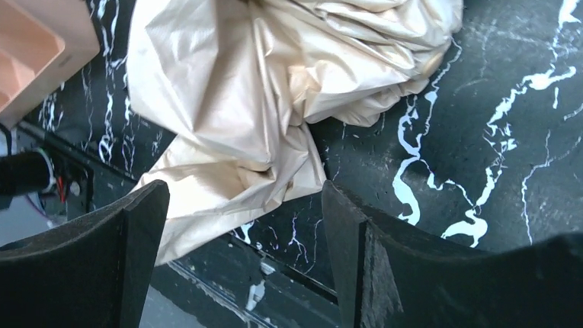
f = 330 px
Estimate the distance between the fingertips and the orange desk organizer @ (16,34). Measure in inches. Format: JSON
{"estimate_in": 15.2}
